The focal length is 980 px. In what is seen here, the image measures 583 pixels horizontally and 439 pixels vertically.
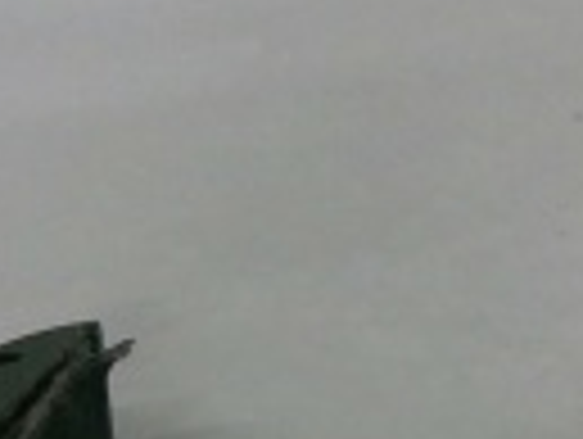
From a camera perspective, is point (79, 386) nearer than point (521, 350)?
Yes

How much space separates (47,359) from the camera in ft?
0.265

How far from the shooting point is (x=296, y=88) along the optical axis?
0.124 metres

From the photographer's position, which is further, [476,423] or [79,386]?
[476,423]

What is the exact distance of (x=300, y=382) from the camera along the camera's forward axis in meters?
0.105

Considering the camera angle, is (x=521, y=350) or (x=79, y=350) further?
(x=521, y=350)

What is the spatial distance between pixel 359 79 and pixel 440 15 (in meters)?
0.014

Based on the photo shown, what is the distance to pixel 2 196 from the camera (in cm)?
12.0

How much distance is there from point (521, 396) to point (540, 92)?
40 millimetres

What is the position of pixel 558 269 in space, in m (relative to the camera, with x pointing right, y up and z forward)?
(0.030, -0.006, 0.109)

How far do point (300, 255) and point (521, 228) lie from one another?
1.01 inches

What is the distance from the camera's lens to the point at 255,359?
4.21 inches

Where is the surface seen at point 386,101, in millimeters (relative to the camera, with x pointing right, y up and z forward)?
(12, 14, 122)

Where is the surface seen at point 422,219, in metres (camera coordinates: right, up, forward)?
(0.015, 0.000, 0.113)

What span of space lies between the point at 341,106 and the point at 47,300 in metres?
0.041

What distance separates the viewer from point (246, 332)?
4.28 inches

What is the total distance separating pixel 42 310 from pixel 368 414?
0.038 m

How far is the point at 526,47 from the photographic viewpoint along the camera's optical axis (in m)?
0.124

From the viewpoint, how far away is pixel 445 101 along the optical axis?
12.1 centimetres

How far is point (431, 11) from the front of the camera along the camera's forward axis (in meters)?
0.128

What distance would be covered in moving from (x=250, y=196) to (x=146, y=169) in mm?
13
